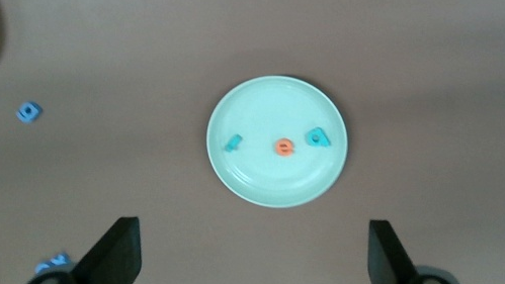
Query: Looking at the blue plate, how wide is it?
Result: 199 mm.
